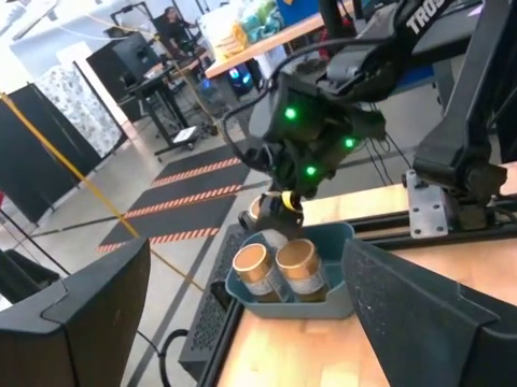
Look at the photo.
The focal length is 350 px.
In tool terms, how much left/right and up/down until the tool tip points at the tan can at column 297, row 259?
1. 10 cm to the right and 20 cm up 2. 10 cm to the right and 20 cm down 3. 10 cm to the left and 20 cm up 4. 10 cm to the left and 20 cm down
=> 2
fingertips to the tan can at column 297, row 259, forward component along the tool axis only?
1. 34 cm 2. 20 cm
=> 1
